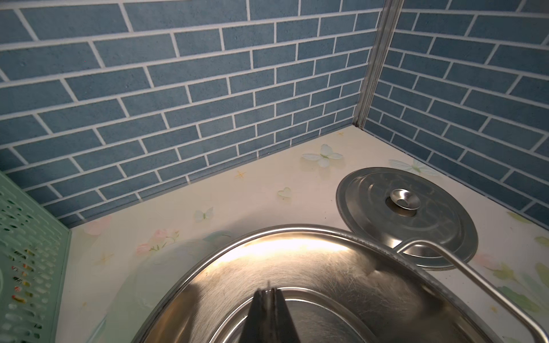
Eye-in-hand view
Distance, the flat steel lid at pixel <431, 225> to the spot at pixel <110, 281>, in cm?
60.4
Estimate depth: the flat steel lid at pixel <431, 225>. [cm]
37.7
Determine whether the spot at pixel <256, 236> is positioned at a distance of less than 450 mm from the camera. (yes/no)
Yes.
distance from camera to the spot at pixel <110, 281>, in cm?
33.6
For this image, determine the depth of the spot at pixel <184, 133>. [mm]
447
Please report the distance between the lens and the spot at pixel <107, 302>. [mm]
312
